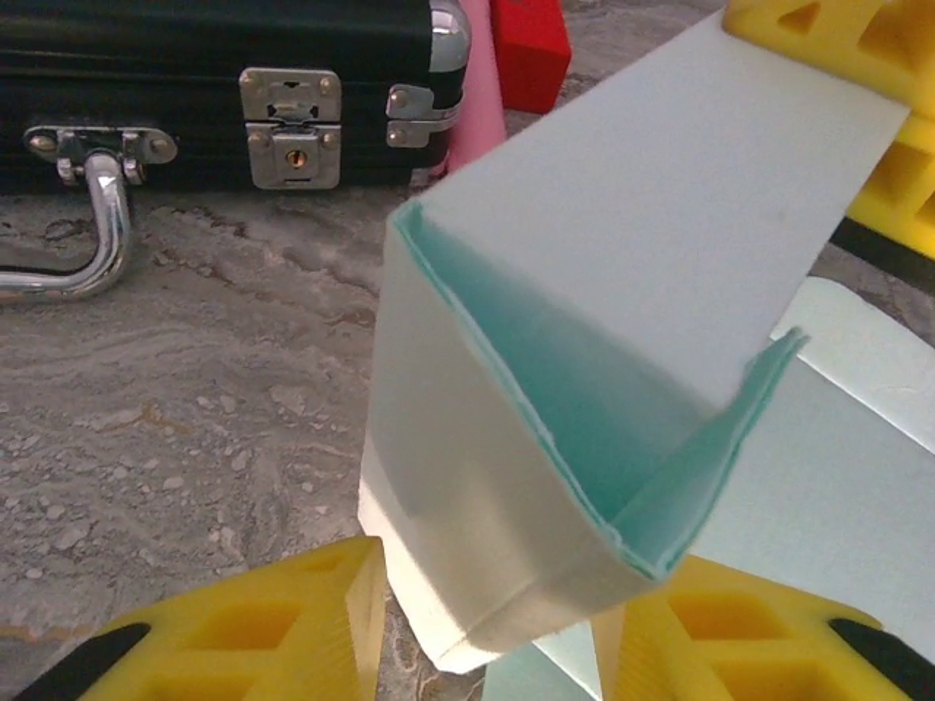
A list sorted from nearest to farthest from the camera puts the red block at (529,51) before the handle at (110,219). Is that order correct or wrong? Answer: wrong
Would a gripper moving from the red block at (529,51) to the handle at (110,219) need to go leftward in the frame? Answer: yes
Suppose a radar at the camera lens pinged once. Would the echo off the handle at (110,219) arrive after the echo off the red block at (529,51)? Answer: no
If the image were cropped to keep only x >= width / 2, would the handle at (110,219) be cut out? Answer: yes
